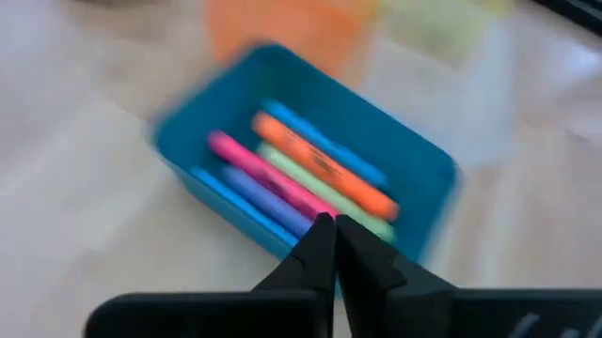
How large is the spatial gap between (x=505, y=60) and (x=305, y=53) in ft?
0.949

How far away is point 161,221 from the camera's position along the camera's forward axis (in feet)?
0.750

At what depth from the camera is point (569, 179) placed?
0.342 meters

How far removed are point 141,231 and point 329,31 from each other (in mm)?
295

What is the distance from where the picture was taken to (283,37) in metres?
0.341

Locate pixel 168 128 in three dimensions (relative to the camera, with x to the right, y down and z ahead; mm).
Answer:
(-94, -31, 211)

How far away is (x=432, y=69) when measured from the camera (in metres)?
0.372

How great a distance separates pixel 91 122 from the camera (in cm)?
25.1

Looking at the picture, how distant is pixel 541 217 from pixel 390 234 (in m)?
0.187

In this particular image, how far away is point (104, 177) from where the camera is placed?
9.19 inches

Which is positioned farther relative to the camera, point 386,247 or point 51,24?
point 51,24

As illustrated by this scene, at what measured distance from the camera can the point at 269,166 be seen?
0.793ft

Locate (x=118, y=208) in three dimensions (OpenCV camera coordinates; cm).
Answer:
(-13.8, 2.8, 22.6)

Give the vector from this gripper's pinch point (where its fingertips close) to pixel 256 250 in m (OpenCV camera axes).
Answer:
(-0.046, 0.041, 0.125)

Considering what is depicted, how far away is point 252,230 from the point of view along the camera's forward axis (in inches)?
8.49

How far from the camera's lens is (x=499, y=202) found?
0.307 m

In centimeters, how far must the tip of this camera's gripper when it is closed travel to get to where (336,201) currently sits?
13.1

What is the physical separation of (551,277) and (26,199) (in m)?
0.442

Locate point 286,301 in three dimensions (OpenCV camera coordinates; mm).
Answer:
(-2, 15, 35)

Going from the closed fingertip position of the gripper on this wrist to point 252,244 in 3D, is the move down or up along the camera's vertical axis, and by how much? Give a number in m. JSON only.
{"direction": "down", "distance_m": 0.037}

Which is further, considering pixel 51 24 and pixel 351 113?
pixel 51 24

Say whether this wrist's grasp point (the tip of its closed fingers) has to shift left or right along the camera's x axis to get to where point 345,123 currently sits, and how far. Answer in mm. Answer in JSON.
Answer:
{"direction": "right", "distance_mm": 25}

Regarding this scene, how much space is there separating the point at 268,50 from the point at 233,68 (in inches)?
1.30

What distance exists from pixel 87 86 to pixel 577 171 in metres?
0.521

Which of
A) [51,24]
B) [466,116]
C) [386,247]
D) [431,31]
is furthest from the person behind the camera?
[431,31]

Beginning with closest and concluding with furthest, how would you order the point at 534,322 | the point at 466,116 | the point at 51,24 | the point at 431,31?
the point at 534,322 → the point at 51,24 → the point at 466,116 → the point at 431,31
